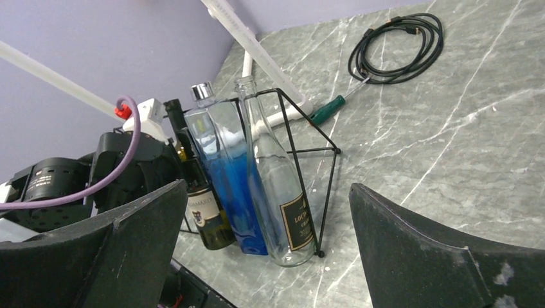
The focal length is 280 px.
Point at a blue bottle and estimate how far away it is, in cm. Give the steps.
Location: (213, 120)
Endpoints: (199, 84), (263, 254)
Apparent size = √((263 - 199)² + (254 - 84)²) = 182 px
Actual size ≈ 31.0 cm
Depth = focal length · actual size / apparent size = 280 · 31.0 / 182 = 47.7 cm
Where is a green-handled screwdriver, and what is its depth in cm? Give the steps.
Location: (328, 109)
Endpoints: (312, 122), (365, 81)
Apparent size = √((365 - 312)² + (122 - 81)²) = 67 px
Actual size ≈ 13.7 cm
Depth = focal length · actual size / apparent size = 280 · 13.7 / 67 = 57.3 cm
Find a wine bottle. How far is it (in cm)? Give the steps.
Location: (283, 212)
Endpoints: (245, 77), (297, 264)
Apparent size = √((297 - 245)² + (264 - 77)²) = 194 px
Actual size ≈ 29.5 cm
Depth = focal length · actual size / apparent size = 280 · 29.5 / 194 = 42.6 cm
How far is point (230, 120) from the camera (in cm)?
44.5
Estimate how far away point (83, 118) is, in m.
0.682
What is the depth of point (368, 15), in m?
0.654
